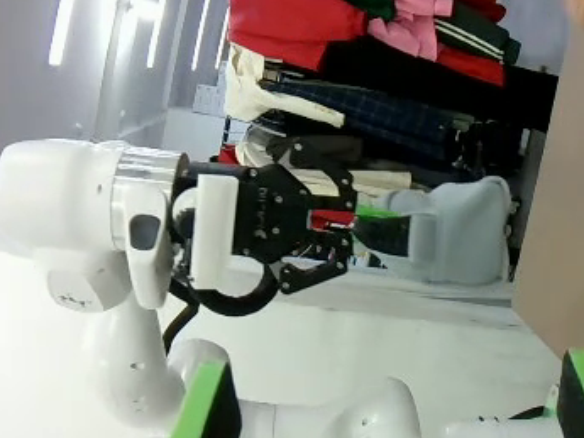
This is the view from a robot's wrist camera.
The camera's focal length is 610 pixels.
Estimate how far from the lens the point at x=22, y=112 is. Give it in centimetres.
279
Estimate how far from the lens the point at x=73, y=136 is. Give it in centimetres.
363
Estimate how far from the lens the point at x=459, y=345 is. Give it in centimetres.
202
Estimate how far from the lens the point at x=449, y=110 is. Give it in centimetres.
196
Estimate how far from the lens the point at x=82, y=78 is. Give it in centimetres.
355
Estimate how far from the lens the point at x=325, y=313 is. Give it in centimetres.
198
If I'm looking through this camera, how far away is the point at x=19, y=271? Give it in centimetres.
193
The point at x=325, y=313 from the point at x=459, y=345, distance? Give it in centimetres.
48
